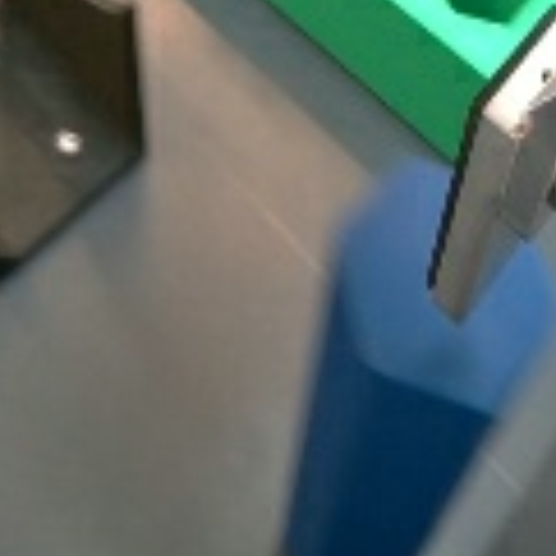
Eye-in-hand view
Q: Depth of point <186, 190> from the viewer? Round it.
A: 35 centimetres
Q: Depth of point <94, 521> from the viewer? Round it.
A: 28 centimetres
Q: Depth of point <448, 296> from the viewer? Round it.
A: 13 centimetres
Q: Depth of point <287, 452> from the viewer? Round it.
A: 30 centimetres
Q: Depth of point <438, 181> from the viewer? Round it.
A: 17 centimetres
